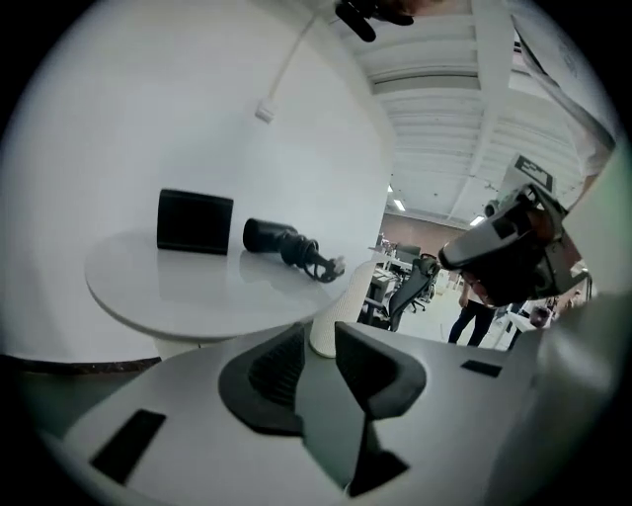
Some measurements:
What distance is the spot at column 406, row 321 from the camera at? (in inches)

82.8 in

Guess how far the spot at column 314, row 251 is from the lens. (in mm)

227 mm

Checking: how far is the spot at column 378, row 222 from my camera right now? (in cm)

200.0 cm

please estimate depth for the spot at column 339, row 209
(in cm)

118.9 cm

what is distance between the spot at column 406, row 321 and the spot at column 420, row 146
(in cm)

290.7 cm

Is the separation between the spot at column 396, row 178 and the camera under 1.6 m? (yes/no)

no

